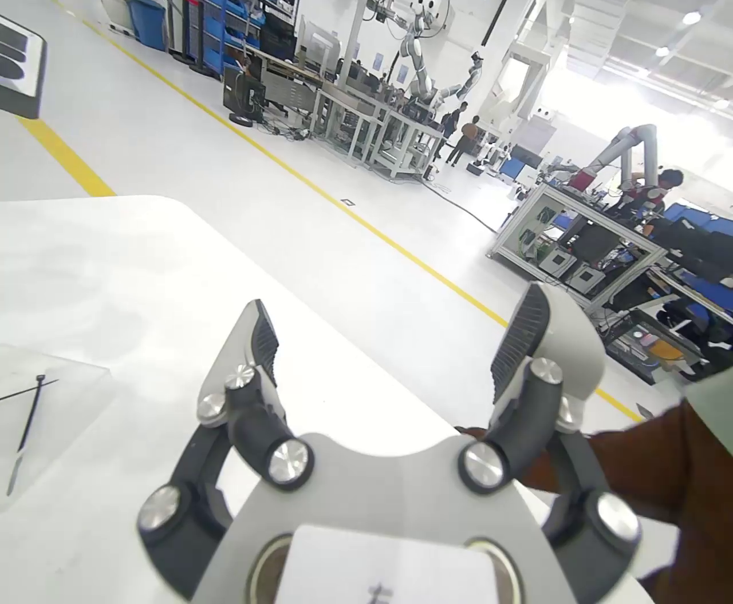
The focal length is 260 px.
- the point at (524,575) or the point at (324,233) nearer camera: The point at (524,575).
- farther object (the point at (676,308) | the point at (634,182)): The point at (634,182).
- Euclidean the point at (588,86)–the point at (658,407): 19.5 ft.
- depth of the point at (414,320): 5.5 ft.
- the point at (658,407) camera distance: 6.9 ft.
